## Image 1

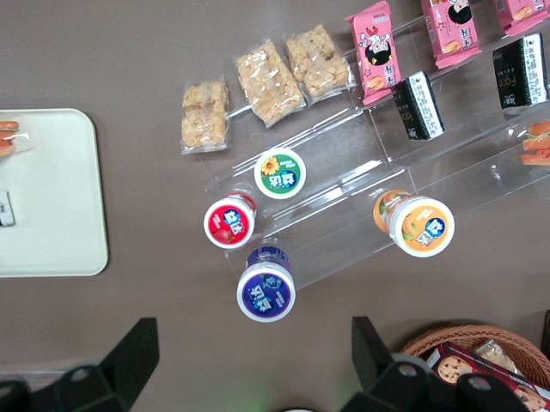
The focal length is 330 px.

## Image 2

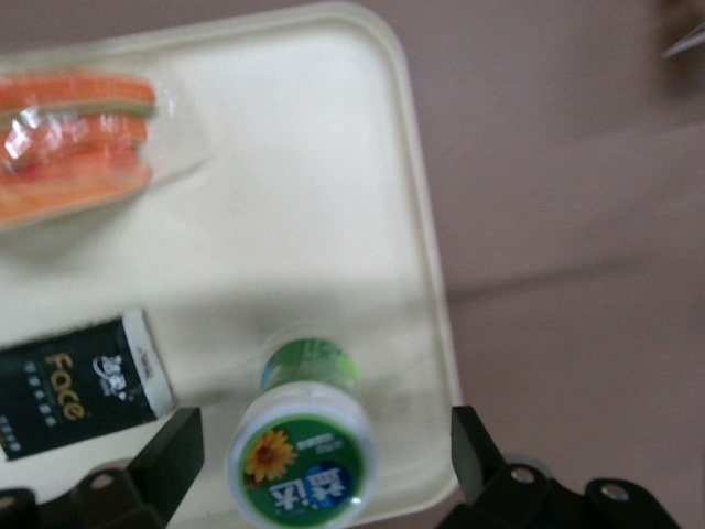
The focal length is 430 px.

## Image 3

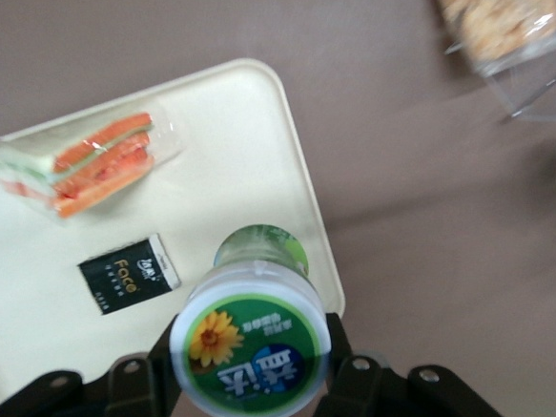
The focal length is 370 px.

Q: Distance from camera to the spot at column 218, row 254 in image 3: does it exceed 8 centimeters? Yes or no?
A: yes
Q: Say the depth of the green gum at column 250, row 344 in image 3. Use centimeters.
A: ~12.2 centimeters
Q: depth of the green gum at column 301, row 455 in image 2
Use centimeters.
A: ~15.5 centimeters
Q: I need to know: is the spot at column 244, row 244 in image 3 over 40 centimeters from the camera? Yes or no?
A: no
